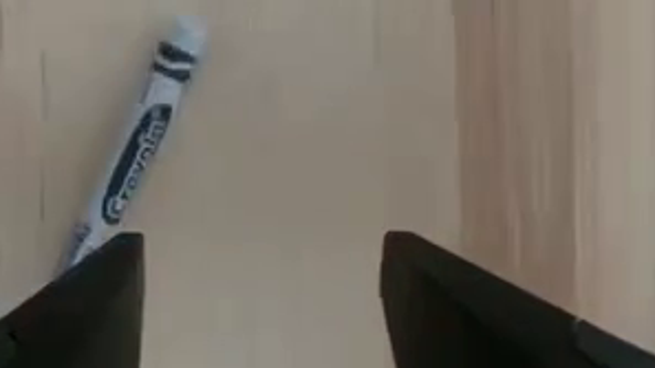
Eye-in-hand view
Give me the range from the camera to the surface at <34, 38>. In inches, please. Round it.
6 in

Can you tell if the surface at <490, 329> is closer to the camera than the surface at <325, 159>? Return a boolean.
True

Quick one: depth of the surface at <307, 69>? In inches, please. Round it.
6 in

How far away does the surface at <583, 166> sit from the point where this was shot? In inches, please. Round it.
7 in

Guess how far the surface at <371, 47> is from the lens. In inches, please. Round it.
7 in

